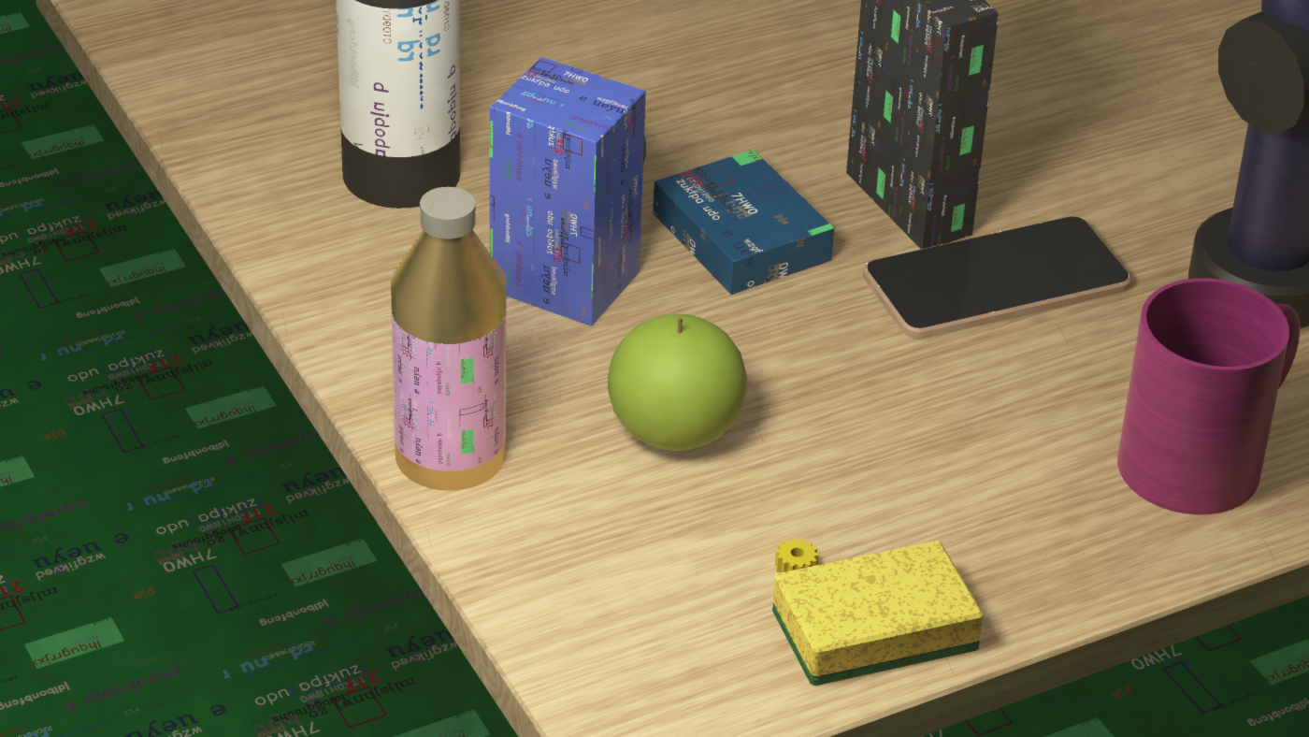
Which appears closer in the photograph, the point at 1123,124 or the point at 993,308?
the point at 993,308

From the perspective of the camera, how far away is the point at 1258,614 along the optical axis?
2.84m

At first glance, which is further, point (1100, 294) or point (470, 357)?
point (1100, 294)

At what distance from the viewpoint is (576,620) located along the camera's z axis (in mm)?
1736

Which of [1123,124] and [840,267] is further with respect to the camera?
[1123,124]

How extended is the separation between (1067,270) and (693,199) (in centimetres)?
23.7

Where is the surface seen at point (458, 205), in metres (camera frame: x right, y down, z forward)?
(-0.106, -0.088, 1.725)

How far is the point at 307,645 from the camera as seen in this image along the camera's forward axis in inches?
108.92

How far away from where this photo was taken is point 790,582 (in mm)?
1725

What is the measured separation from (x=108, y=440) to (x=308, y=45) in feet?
2.94

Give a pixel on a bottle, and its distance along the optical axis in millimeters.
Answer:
(449, 350), 1750 millimeters

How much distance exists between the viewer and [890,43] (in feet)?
6.45

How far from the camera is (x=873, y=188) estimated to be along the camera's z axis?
80.27 inches

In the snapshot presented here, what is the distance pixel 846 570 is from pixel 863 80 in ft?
1.32

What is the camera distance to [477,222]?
2014 millimetres

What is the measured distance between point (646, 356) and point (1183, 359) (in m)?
0.30

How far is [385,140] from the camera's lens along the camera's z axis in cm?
199.0

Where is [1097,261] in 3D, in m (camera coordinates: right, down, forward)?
(0.277, -0.067, 1.989)
